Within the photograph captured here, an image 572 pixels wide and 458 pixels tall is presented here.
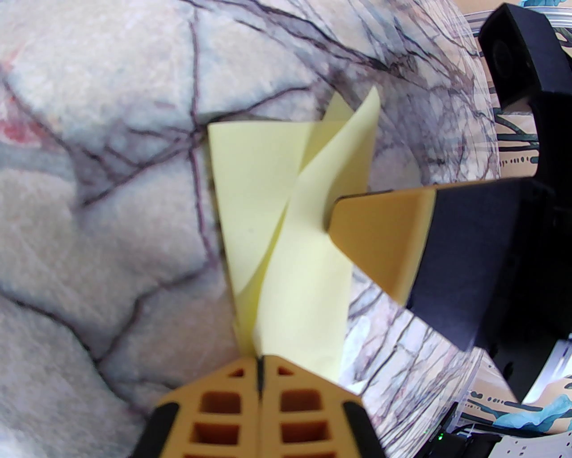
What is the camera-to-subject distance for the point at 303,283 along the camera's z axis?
0.341ft

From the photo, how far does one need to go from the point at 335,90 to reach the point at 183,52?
0.065 meters

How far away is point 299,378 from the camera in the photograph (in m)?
0.072

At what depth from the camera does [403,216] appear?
0.260 ft

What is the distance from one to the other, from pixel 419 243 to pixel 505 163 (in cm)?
60.2

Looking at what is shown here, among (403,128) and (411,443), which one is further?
(411,443)

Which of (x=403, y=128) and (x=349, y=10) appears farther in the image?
(x=403, y=128)

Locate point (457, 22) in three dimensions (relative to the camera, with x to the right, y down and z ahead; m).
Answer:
(0.300, -0.299, 0.285)

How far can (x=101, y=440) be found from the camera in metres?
0.062

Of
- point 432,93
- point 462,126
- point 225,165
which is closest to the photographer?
point 225,165

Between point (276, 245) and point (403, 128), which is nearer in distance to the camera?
point (276, 245)

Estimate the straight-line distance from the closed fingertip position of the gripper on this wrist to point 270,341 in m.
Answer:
0.011

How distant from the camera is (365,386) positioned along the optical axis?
0.142m

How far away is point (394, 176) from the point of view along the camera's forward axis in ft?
0.460

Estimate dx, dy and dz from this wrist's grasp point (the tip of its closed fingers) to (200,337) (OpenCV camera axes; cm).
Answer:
(-1.2, -1.1, -0.9)

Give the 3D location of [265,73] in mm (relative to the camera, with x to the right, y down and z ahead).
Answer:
(2, -49, 91)

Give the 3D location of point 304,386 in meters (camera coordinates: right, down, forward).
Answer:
(0.012, 0.043, 0.068)

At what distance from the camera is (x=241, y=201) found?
8.8cm

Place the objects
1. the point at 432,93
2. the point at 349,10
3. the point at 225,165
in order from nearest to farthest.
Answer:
1. the point at 225,165
2. the point at 349,10
3. the point at 432,93

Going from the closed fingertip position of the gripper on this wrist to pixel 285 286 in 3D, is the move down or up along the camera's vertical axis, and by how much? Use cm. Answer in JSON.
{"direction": "up", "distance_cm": 2.4}

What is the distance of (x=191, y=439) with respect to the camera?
5.0cm

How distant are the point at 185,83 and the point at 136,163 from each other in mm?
27

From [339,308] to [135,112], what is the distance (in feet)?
0.339

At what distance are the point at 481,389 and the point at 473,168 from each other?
0.666 meters

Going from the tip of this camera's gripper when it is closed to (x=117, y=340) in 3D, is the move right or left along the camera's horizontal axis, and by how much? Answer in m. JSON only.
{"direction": "left", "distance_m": 0.033}

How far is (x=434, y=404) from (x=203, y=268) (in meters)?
0.362

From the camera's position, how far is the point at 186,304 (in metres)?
0.080
